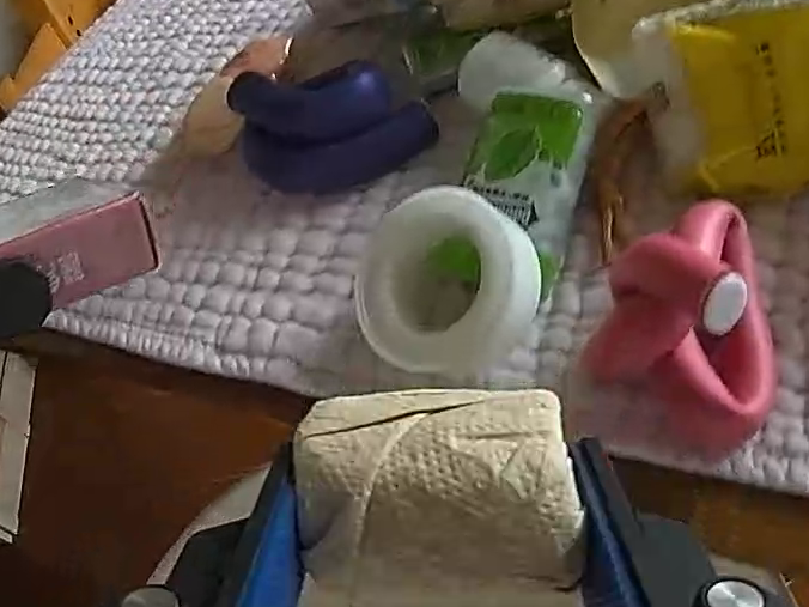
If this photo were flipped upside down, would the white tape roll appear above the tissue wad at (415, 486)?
no
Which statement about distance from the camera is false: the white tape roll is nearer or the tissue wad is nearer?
the white tape roll is nearer
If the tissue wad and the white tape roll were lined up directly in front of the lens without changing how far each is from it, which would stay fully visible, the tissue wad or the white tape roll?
the tissue wad
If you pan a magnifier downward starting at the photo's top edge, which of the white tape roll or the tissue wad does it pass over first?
the white tape roll
